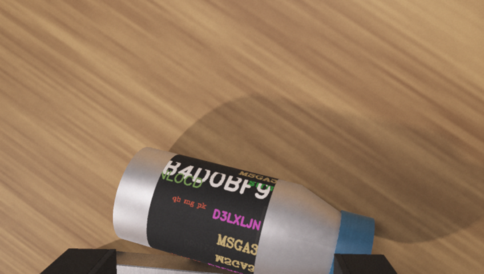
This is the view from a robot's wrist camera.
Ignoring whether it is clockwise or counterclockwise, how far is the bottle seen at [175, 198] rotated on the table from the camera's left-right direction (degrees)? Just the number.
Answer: 10
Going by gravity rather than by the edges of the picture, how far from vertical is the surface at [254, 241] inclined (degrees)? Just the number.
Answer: 82
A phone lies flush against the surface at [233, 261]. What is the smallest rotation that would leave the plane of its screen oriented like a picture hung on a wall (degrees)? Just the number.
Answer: 67
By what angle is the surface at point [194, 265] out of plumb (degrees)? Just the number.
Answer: 0
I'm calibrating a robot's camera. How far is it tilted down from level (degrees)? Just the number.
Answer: 71
